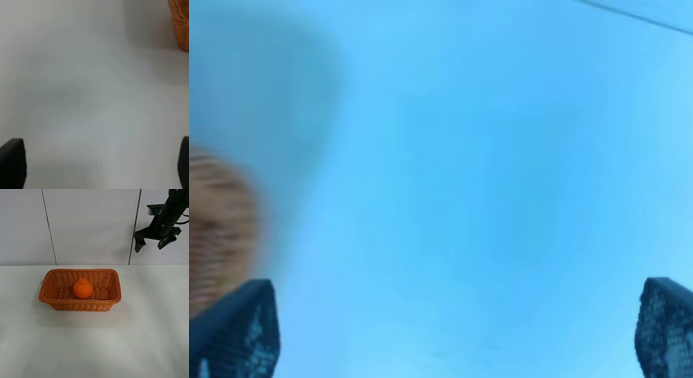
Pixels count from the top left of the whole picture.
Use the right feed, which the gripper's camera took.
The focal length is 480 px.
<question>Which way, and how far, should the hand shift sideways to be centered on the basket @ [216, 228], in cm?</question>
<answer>left: 13.3 cm</answer>
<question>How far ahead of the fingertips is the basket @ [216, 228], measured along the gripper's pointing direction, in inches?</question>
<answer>6.5 in</answer>
